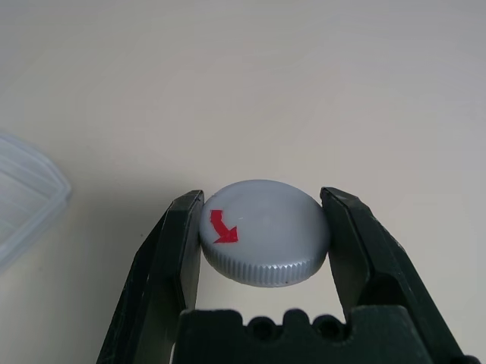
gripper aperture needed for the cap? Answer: 46 millimeters
